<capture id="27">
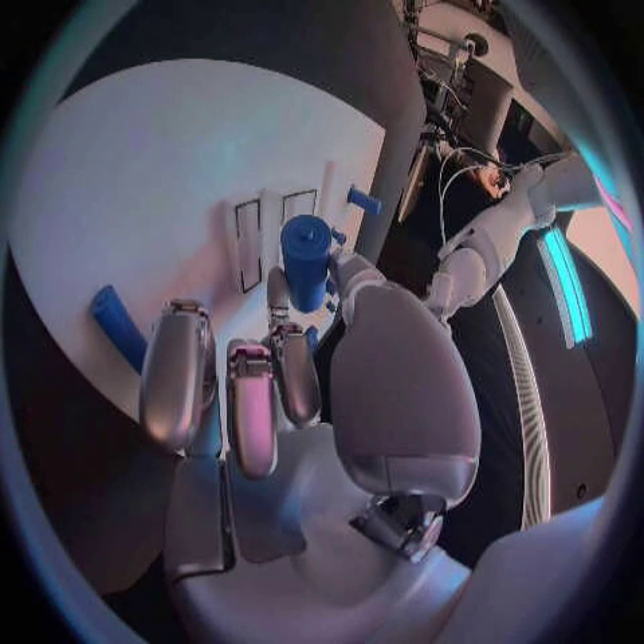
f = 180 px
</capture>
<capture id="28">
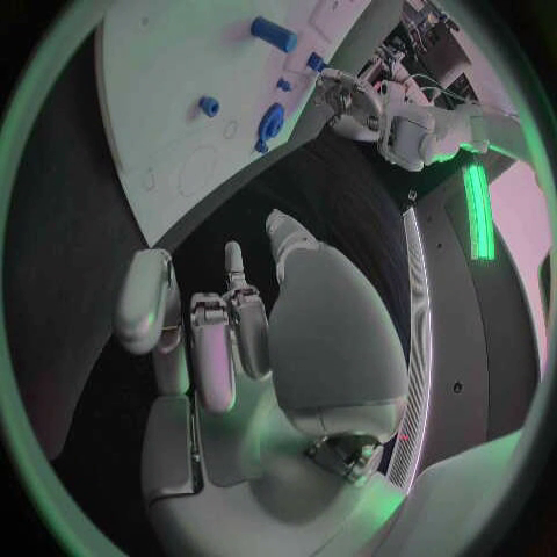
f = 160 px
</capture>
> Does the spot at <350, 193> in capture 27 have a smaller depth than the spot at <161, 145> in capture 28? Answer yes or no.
No.
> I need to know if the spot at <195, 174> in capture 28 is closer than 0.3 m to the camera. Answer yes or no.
Yes.
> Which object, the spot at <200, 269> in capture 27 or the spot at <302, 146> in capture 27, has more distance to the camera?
The spot at <302, 146> in capture 27.
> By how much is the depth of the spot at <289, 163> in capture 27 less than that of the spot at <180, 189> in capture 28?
0.045 m.
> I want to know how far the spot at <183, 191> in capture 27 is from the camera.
0.068 m.
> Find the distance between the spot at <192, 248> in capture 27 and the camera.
0.088 m.
